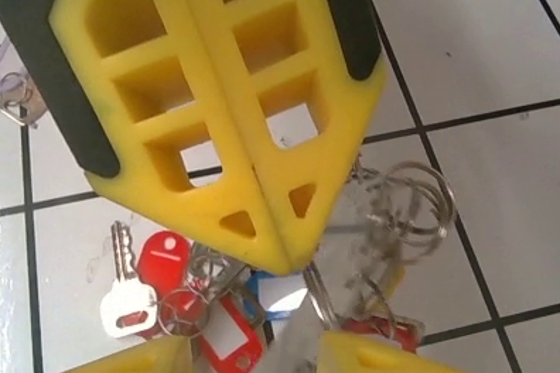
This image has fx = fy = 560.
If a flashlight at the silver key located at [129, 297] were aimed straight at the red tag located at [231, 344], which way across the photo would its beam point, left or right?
Right.
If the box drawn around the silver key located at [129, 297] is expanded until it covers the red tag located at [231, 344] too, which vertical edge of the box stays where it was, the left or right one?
Left.
